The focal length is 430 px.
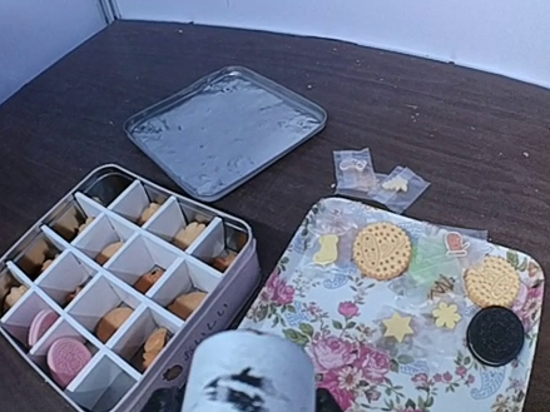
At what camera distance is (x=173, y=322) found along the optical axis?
272 millimetres

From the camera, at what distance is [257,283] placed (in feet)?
1.124

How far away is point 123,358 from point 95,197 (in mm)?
161

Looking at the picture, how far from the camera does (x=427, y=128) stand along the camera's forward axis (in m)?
0.457

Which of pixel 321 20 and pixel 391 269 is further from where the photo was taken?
pixel 321 20

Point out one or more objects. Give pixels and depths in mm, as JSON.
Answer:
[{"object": "white cylinder", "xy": [242, 396], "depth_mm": 64}]

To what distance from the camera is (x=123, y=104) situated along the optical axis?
0.553 metres

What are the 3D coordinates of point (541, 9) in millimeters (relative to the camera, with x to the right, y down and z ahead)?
(360, -250, 446)

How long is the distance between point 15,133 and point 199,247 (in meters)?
0.420

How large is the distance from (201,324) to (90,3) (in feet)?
2.541

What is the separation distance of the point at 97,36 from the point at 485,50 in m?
0.695

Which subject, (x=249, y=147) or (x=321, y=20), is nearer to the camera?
(x=249, y=147)

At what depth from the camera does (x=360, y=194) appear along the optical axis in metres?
0.398

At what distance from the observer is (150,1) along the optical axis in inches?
29.53

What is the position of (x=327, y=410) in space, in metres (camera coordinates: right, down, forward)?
(0.011, 0.042, 0.081)

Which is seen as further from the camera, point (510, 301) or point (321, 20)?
point (321, 20)

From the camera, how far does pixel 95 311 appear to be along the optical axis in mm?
303

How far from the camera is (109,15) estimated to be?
80.9 cm
